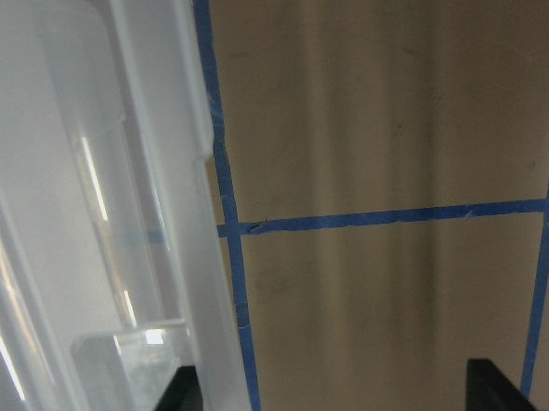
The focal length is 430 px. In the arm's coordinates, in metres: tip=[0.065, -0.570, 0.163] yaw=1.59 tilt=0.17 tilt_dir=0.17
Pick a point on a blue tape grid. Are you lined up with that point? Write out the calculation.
Blue tape grid: pixel (233, 229)
Going straight down, the gripper lands at: (310, 230)
Gap right in the picture ~ -0.056 m
Gap up in the picture ~ 0.002 m
Picture right, in the arm's axes = (cos(yaw), sin(yaw)) = (cos(1.59), sin(1.59)) = (-0.019, 1.000)
Picture up, in the arm's axes = (-sin(yaw), cos(yaw)) = (-1.000, -0.019)
Move = gap right * picture right + gap up * picture up = -0.056 * (-0.019, 1.000) + 0.002 * (-1.000, -0.019) = (-0.001, -0.056) m
Target = tip + move = (0.065, -0.570) + (-0.001, -0.056) = (0.064, -0.626) m
Distance to move = sqrt((-0.001)**2 + (-0.056)**2) = 0.056 m
Lined up (within 0.02 m)? 0.056 >= 0.02, so no
